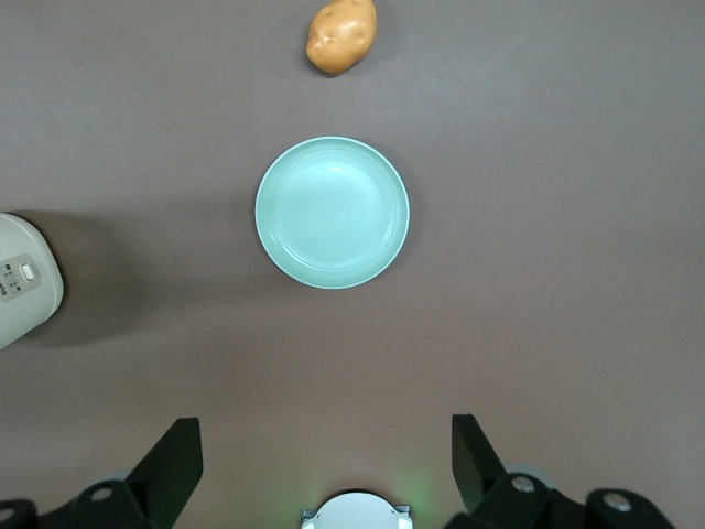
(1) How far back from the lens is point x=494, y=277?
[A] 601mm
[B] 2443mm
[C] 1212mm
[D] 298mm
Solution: [A] 601mm
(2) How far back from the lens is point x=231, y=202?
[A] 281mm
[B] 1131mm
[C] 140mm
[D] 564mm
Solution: [D] 564mm
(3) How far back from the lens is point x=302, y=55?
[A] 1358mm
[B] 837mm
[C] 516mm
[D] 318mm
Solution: [C] 516mm
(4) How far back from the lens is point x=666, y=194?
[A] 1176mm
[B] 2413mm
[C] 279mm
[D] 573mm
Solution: [D] 573mm
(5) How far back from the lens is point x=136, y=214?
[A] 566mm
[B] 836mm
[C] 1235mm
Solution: [A] 566mm
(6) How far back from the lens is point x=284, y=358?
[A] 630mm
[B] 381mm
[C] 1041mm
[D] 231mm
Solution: [A] 630mm
